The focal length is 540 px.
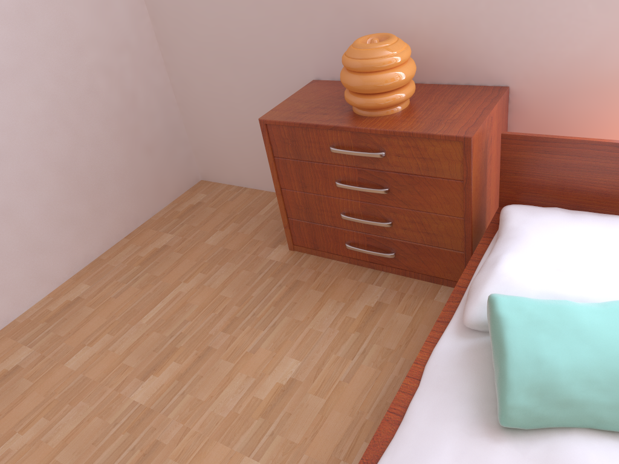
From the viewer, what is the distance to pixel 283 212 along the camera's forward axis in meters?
2.25

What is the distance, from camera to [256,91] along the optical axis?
250cm

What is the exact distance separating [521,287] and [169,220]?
1892 mm

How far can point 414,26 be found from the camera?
1.94m

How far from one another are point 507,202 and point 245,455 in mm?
1188

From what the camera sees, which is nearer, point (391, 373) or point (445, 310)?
point (445, 310)

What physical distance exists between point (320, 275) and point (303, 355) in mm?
432

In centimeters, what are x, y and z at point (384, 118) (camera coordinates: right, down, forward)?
(26, -39, 184)

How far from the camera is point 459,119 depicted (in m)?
1.72

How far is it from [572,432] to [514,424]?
0.12m

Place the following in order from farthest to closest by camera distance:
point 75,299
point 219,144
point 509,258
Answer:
point 219,144
point 75,299
point 509,258

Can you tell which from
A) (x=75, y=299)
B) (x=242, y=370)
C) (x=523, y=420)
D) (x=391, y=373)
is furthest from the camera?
(x=75, y=299)

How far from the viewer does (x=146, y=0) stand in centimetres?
255

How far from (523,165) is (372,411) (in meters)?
0.92

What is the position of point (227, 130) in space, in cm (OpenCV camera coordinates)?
(-42, -52, 275)

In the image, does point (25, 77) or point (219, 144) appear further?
point (219, 144)

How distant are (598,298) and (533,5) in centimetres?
96

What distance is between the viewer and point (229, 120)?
2704mm

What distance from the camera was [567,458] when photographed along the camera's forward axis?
105 cm

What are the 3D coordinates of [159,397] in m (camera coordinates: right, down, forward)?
(-0.50, 0.55, 1.79)

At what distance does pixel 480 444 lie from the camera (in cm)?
111

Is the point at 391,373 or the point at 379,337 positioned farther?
the point at 379,337

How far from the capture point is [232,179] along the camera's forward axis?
116 inches
